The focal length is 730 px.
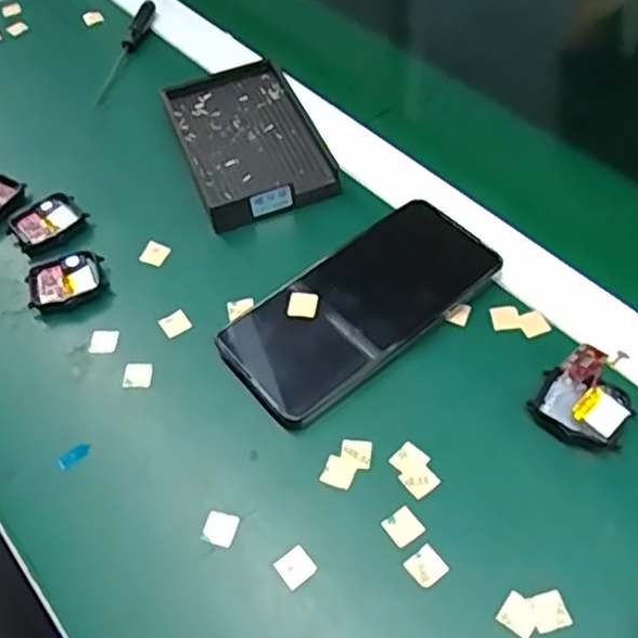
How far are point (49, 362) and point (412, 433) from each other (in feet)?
0.71

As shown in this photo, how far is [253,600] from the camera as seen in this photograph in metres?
0.34

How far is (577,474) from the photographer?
36.3 centimetres

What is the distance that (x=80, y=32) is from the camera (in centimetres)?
63.8

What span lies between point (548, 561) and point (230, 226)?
280mm

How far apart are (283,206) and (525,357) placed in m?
0.18

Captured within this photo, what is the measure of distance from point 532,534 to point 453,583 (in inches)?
1.78

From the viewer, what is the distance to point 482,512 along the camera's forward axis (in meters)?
0.35

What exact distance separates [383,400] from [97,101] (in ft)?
1.14

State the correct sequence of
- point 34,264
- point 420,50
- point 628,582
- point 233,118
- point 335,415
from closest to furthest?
point 628,582, point 335,415, point 34,264, point 233,118, point 420,50

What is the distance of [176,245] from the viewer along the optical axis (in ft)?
1.59

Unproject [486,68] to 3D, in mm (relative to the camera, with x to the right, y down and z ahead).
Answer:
(282, -421, 1225)

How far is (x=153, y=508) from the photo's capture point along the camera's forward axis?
369 mm

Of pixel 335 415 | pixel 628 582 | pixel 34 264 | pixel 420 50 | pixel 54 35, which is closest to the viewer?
pixel 628 582

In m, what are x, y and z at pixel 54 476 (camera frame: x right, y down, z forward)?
(-0.140, 0.083, 0.385)

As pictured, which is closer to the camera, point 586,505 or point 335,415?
point 586,505

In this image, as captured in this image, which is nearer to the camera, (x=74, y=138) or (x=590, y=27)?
(x=74, y=138)

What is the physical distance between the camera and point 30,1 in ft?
2.23

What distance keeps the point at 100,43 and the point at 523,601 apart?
547 mm

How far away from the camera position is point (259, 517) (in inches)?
14.26

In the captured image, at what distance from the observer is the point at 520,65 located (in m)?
1.25

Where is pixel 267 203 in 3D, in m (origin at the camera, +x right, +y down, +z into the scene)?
(-0.034, -0.076, 0.476)

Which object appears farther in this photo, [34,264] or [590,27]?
[590,27]
